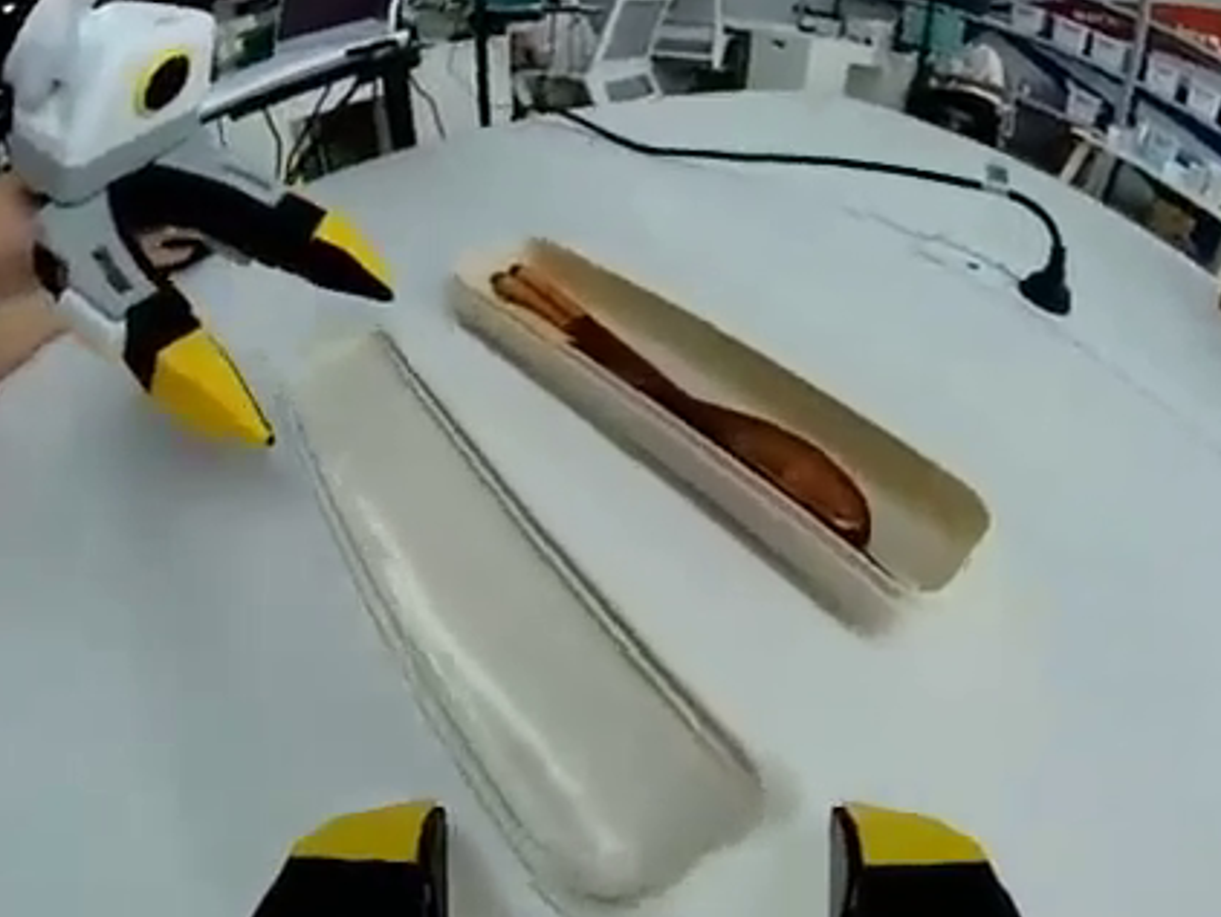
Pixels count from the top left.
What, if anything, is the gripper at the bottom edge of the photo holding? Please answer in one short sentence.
The gripper is not holding anything.
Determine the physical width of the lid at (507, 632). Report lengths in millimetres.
Approx. 56mm.
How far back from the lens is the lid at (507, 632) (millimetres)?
Approx. 160mm.
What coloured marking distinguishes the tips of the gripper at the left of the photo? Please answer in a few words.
Yellow sections beside black
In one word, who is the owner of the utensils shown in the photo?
Unknown
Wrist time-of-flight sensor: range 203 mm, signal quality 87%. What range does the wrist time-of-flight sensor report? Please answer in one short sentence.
The sensor reports a range of 203 mm.
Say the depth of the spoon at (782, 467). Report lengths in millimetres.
Approx. 178mm.
